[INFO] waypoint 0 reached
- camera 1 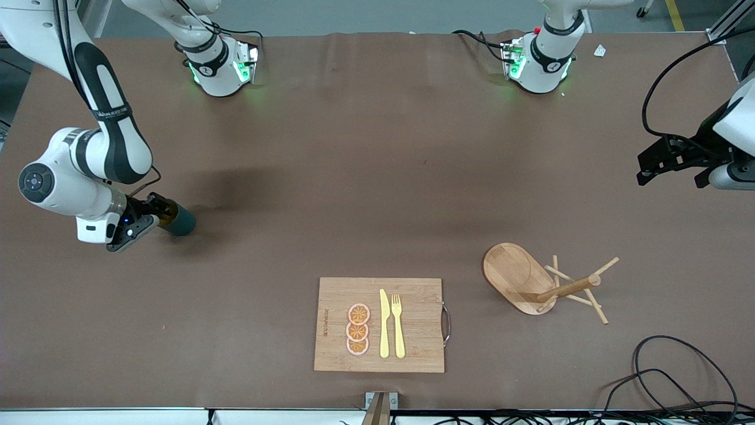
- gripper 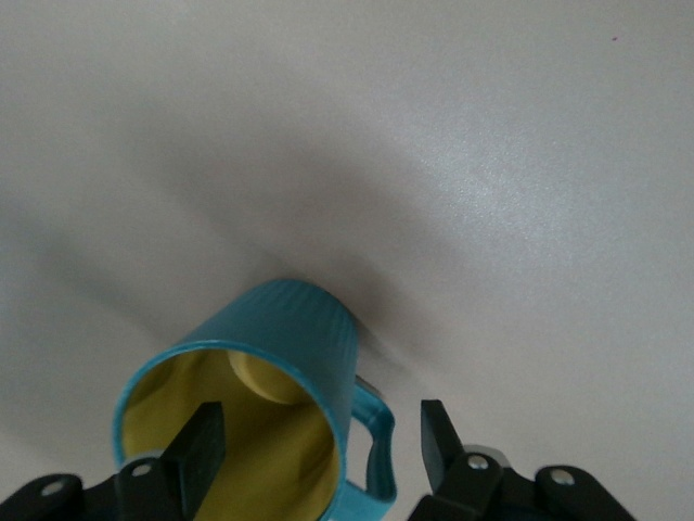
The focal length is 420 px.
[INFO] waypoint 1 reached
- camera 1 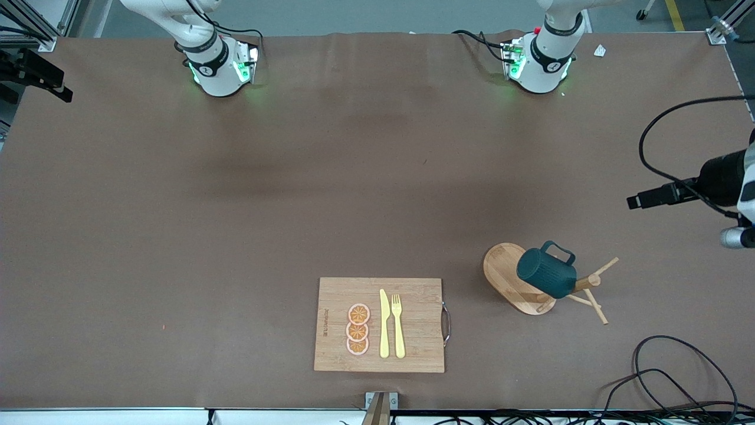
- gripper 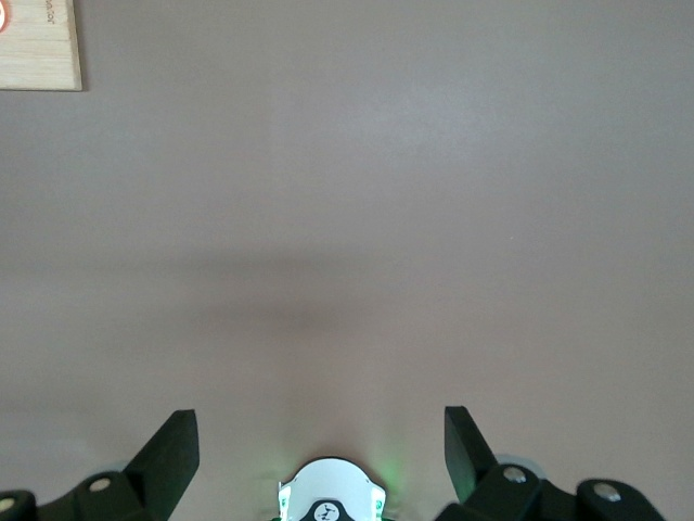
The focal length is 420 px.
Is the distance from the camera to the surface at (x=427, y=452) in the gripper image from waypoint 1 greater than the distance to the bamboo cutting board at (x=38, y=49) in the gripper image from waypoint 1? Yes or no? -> yes
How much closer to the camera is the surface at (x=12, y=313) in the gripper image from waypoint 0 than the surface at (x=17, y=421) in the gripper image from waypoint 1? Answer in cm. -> 49.1
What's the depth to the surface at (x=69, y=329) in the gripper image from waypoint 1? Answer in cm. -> 69.6
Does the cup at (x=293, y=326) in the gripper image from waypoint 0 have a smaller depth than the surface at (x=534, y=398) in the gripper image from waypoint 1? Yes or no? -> yes
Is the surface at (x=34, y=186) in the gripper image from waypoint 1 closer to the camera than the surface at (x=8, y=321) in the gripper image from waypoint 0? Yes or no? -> no
